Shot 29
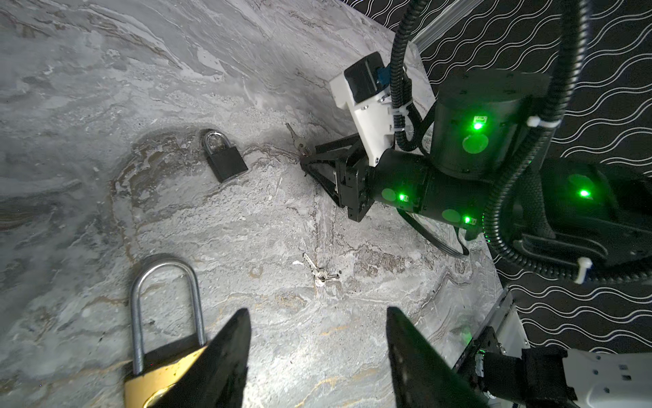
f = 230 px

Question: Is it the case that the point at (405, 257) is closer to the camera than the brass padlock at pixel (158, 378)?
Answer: no

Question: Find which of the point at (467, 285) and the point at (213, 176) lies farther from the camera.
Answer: point at (467, 285)

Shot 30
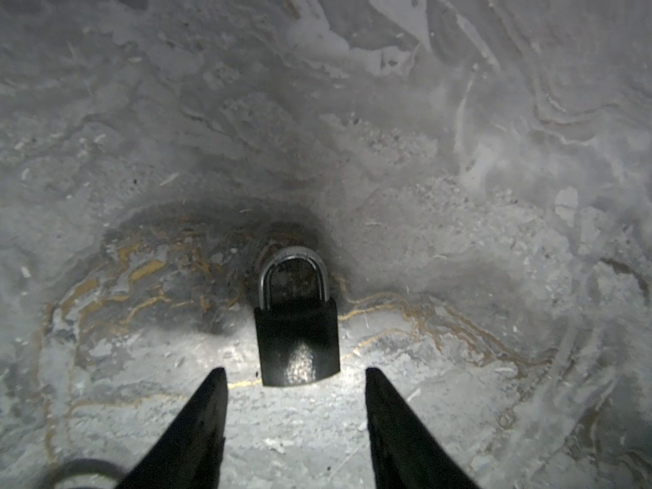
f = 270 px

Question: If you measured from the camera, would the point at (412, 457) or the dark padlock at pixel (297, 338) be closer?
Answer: point at (412, 457)

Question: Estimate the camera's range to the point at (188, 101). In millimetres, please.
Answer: 87

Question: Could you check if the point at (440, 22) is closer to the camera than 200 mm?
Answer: yes

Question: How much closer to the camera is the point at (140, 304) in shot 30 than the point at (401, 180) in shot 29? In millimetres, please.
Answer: 122

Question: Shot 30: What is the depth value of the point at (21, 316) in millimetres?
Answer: 91

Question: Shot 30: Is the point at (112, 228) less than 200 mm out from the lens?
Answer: yes

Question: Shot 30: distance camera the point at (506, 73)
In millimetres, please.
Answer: 110

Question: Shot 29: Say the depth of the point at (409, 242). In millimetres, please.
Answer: 412

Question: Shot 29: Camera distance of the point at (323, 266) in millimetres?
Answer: 288

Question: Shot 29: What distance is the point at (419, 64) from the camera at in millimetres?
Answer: 689

